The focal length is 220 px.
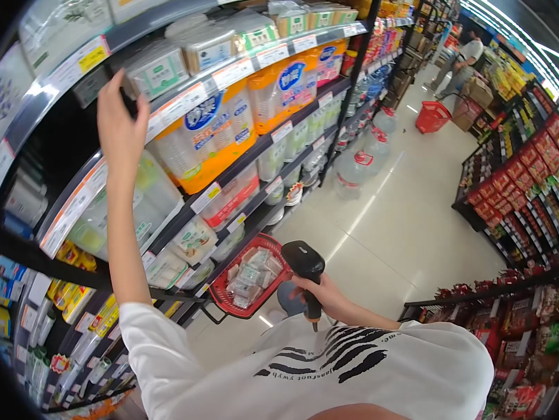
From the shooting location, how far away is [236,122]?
1.701 ft

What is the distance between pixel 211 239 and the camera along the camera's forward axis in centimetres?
76.1

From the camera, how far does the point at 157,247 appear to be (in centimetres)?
51.1

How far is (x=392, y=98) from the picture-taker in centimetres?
167.6

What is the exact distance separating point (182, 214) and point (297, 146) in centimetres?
60.5

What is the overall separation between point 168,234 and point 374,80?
5.012ft

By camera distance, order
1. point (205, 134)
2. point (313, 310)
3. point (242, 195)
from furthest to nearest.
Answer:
point (242, 195) > point (205, 134) > point (313, 310)

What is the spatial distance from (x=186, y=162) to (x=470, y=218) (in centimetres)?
241.4

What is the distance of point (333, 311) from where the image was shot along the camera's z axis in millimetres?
366

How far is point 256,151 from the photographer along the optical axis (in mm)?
649

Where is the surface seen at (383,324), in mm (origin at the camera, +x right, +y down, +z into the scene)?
(201, 230, 344)

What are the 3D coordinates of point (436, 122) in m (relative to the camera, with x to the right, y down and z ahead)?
(1.914, -1.067, 1.943)

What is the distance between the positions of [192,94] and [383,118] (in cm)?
200.2

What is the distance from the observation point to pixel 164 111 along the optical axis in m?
0.301

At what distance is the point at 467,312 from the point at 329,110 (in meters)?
1.381

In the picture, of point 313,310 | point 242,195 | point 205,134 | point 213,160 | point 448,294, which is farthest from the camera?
point 448,294

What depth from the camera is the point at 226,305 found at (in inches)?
41.23

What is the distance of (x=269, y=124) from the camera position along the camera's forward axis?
0.623 m

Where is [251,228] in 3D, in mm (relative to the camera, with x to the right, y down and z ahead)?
(-151, 100, 1147)

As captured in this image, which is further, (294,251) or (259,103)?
(259,103)

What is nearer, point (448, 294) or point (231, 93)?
point (231, 93)

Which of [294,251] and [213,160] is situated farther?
[213,160]

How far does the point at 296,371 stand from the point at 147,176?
47.0 centimetres
